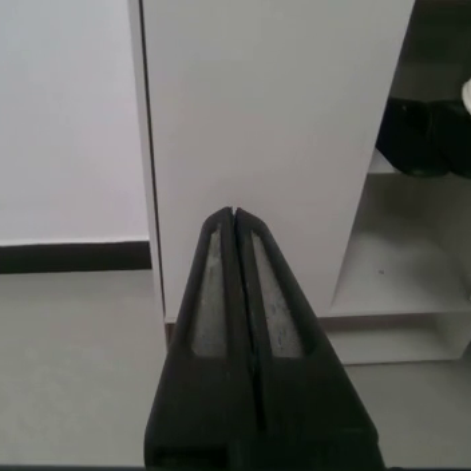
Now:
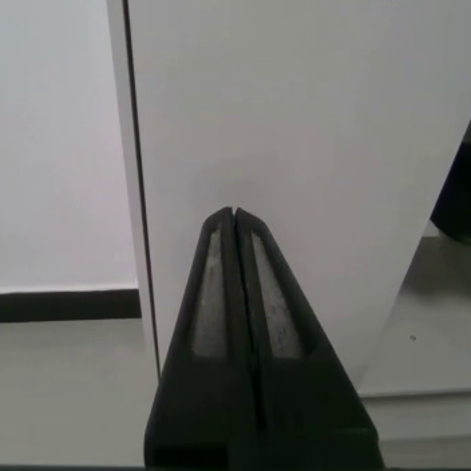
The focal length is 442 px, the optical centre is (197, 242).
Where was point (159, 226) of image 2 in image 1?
[164, 147]
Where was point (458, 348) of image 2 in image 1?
[418, 279]
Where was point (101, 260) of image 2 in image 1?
[112, 213]
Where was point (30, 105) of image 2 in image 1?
[54, 72]
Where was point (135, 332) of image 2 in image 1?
[146, 283]
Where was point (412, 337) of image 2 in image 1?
[380, 271]
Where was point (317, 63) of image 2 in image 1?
[278, 16]
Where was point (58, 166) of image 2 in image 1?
[77, 127]
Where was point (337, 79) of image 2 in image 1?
[293, 28]
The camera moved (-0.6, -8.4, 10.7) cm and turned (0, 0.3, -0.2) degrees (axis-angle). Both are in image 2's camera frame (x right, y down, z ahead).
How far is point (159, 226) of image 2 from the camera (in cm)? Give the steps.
In image 1: (164, 147)
Lens distortion: small
With the camera's turn undone = (164, 147) rotated by (0, -0.3, 0.2) degrees = (162, 147)
Disparity in y = 147 − 226 = -79 px
Pixels from centre = 147 − 242 = -95 px
Depth = (focal length × move down − pixels from centre × move ahead) ÷ disparity = (442 × (-8.4) − (-95) × 10.7) ÷ (-79) = (-3712.8 − (-1016.5)) ÷ (-79) = -2696.3 ÷ (-79) = 34.1 cm
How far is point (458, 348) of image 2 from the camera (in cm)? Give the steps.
In image 1: (418, 279)
Lens distortion: small
With the camera's turn undone = (418, 279) rotated by (0, -0.3, 0.2) degrees = (415, 280)
Disparity in y = 280 − 348 = -68 px
Pixels from centre = 280 − 242 = 38 px
Depth = (focal length × move down − pixels from centre × move ahead) ÷ disparity = (442 × (-8.4) − 38 × 10.7) ÷ (-68) = (-3712.8 − 406.6) ÷ (-68) = -4119.4 ÷ (-68) = 60.6 cm
